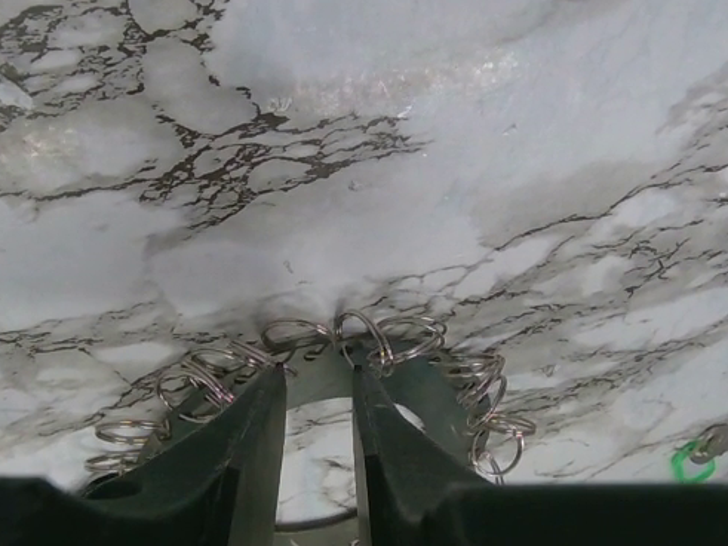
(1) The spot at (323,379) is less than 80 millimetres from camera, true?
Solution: No
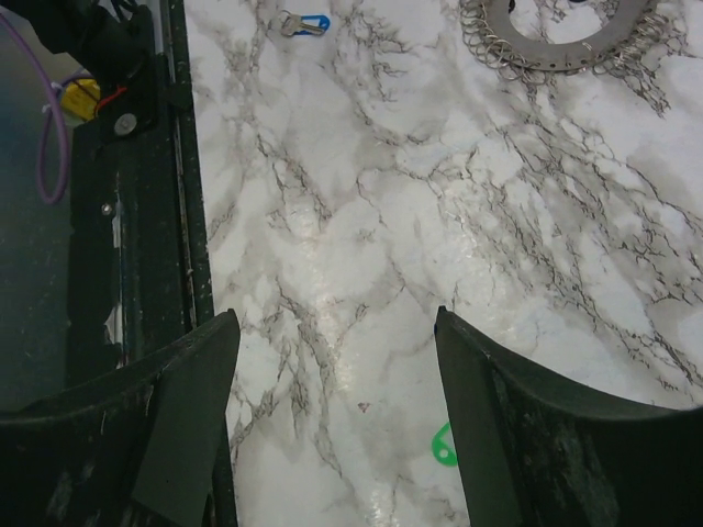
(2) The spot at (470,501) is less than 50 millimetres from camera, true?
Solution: No
